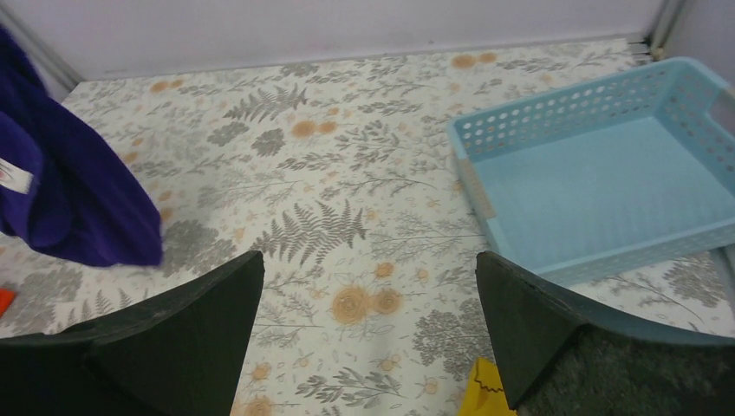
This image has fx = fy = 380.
- estimated depth of the point at (x=320, y=166): 55 cm
- camera-to-purple towel at (x=69, y=191) distance: 36 cm
- camera depth of the point at (x=433, y=59): 65 cm
- distance from the point at (x=478, y=344) to the purple towel at (x=69, y=191): 43 cm
